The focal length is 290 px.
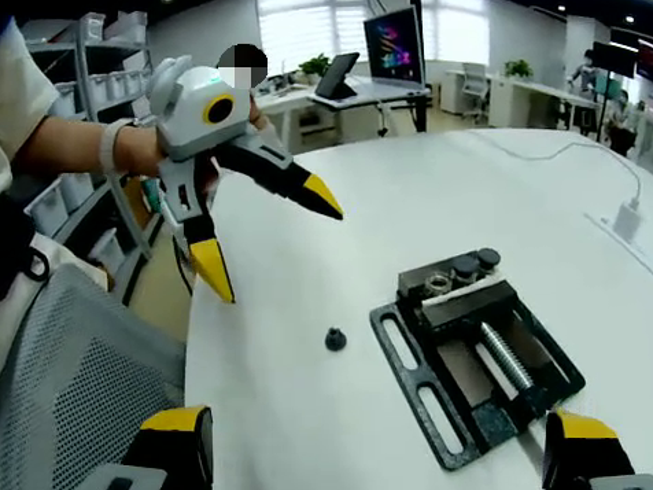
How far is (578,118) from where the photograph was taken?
254.4 cm

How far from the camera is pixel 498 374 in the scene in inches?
6.20

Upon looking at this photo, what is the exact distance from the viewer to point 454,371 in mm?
168

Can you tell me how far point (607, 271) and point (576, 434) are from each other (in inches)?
12.54

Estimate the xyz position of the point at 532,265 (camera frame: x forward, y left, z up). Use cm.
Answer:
(26.3, -22.7, -1.8)

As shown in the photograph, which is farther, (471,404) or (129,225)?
(129,225)

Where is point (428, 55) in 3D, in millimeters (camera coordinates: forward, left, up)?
(3818, -1496, 3166)

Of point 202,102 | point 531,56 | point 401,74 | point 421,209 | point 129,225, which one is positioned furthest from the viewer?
point 531,56

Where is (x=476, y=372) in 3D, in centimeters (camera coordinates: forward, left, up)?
(16.3, -9.9, -8.5)

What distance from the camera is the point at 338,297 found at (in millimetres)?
279

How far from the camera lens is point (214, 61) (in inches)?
136.06

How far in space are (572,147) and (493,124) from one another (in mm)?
3575

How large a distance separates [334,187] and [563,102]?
4378 mm

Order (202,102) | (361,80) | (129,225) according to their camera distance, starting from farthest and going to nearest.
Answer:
(129,225), (361,80), (202,102)

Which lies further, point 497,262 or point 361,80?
point 361,80

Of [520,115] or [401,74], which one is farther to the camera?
[520,115]

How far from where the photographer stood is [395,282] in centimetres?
28.1

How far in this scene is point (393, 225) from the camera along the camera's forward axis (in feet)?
1.186

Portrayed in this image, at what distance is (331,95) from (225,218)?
46.2 cm

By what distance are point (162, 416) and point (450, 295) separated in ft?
0.632

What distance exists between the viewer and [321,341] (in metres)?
0.240

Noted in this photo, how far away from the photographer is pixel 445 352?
0.181m

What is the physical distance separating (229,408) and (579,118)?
455.2 centimetres
